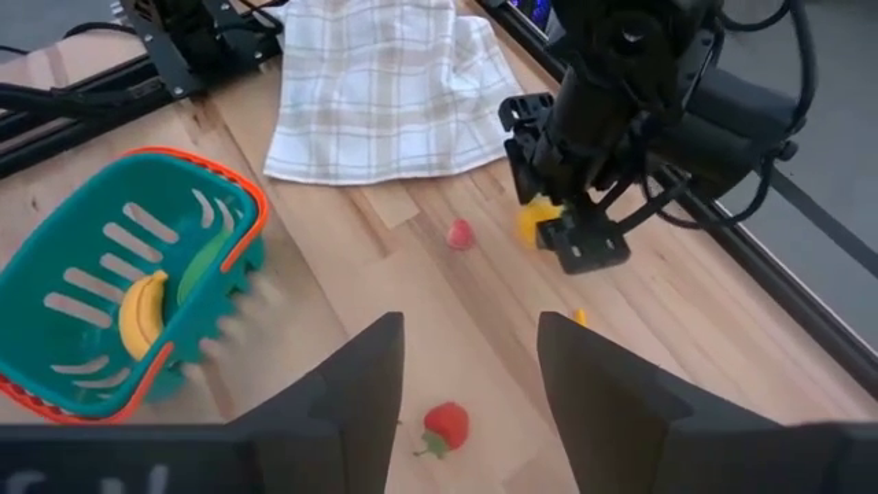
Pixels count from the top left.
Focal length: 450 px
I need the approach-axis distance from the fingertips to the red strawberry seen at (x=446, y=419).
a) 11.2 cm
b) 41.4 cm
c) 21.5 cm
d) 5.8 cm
c
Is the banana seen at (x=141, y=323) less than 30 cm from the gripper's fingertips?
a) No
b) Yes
a
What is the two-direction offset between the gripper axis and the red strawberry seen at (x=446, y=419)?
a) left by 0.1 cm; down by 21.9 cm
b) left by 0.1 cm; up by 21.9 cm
a
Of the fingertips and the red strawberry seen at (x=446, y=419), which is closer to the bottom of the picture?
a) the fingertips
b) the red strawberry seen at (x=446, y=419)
b
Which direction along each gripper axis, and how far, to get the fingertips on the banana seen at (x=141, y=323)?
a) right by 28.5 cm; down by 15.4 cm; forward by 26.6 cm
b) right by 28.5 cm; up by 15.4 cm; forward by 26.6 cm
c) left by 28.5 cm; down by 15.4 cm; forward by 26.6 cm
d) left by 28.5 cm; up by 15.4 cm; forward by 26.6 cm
c
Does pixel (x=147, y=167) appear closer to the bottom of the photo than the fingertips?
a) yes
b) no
b
